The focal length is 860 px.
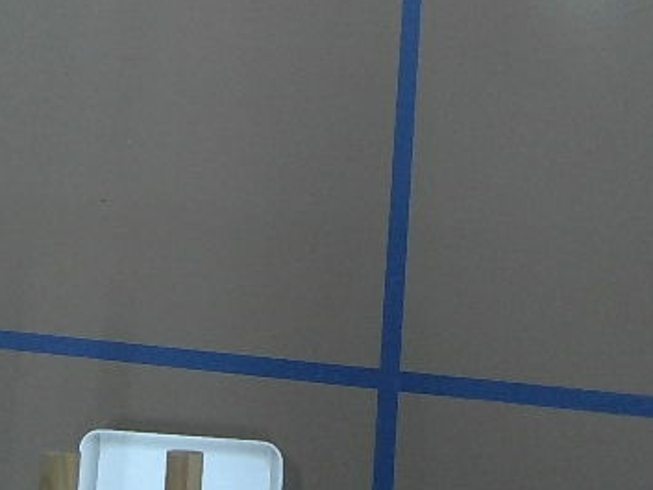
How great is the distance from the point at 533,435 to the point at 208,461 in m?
0.161

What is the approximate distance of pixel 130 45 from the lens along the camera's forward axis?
0.487 meters

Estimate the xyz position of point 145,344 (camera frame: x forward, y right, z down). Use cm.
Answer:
(46.1, -9.7, 5.4)

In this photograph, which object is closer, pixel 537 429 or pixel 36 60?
pixel 537 429

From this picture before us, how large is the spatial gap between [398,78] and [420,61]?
0.015 meters

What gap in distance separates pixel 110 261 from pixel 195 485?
0.539 feet

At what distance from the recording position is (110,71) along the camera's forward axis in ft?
1.595

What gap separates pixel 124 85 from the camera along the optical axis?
48.4cm

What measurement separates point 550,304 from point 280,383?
0.141m

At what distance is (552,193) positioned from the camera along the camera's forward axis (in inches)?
17.93

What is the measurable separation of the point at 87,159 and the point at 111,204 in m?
0.031

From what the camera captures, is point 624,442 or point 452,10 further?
point 452,10

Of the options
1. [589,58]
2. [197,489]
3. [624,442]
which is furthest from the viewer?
[589,58]

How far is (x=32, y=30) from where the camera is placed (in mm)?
495

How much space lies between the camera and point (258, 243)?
46.4 centimetres

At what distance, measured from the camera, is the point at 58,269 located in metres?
0.471

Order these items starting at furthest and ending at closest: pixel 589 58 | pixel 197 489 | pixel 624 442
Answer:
pixel 589 58
pixel 624 442
pixel 197 489

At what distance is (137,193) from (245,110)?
76 mm

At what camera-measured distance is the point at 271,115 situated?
1.555 feet

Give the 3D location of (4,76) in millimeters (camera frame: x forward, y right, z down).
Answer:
(491, -192, -100)

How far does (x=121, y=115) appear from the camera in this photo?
48.2 cm

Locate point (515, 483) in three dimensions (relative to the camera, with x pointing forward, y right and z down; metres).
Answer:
(0.436, 0.089, 0.114)

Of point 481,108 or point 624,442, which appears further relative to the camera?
point 481,108
